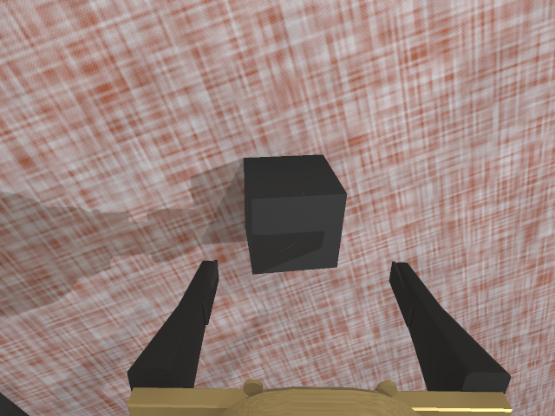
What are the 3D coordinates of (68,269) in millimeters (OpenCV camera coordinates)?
(-132, 39, 251)

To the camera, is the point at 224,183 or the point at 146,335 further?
the point at 146,335

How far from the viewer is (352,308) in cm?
31.2

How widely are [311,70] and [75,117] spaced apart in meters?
0.12

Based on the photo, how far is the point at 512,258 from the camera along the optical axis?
310 mm

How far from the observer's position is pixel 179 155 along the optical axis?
0.730 feet

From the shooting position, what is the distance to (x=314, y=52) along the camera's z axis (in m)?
0.20

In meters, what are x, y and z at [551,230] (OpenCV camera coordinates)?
(0.208, 0.017, 0.301)

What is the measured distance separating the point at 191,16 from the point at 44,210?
13.7 centimetres

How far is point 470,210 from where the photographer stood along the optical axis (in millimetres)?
277

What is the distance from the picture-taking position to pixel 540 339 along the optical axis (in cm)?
37.6

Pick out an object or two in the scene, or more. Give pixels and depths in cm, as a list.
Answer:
- block (292, 213): 19.8 cm

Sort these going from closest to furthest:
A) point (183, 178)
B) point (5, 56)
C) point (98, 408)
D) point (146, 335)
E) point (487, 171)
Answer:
1. point (5, 56)
2. point (183, 178)
3. point (487, 171)
4. point (146, 335)
5. point (98, 408)

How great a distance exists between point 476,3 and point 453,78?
0.04 m

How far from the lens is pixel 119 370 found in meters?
0.31

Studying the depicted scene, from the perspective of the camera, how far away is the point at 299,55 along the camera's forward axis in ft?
0.67

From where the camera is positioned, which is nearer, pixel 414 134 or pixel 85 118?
pixel 85 118

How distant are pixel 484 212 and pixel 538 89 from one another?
87 millimetres
